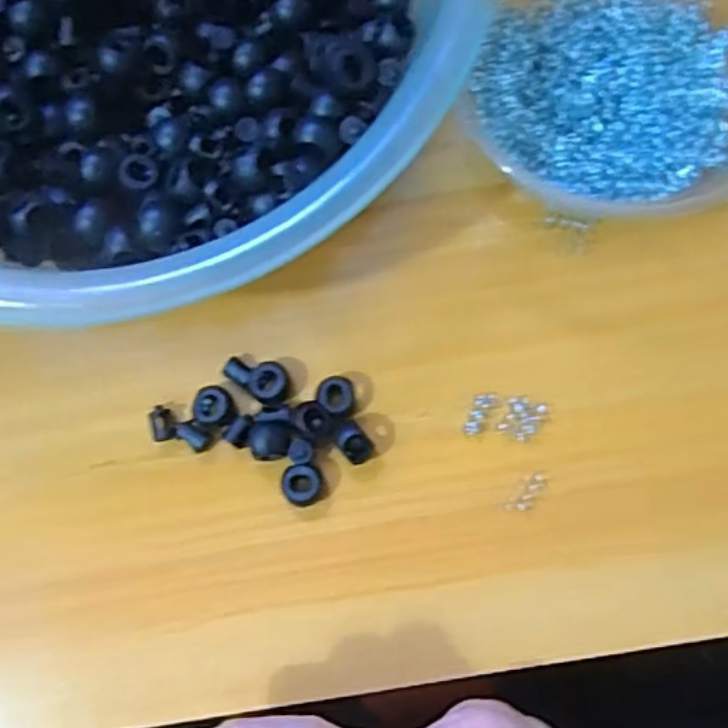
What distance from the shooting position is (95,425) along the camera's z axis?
1.066 feet

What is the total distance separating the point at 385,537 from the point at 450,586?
0.106 feet

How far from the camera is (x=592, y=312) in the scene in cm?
33.3

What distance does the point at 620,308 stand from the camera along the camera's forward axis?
13.09 inches

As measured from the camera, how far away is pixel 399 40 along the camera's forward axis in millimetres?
294

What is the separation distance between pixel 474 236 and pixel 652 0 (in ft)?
0.38

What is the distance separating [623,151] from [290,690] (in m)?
0.25

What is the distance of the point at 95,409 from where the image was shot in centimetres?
32.6

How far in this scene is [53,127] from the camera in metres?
0.31

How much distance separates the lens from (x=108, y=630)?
0.31 m

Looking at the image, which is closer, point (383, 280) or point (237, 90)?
point (237, 90)

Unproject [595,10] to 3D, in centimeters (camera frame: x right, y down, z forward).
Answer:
(9.4, -14.4, 33.4)

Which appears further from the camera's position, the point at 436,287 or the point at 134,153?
the point at 436,287

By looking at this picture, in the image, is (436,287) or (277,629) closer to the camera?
(277,629)

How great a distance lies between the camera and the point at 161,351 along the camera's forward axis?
334mm

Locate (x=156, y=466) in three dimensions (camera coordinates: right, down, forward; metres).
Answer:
(-0.086, 0.042, 0.322)

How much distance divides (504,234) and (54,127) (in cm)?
19.0

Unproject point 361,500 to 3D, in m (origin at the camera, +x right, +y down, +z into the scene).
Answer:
(-0.001, 0.055, 0.319)

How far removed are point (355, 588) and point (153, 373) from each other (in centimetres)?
12.2

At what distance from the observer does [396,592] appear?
1.027 feet

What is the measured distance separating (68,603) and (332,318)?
0.16 m
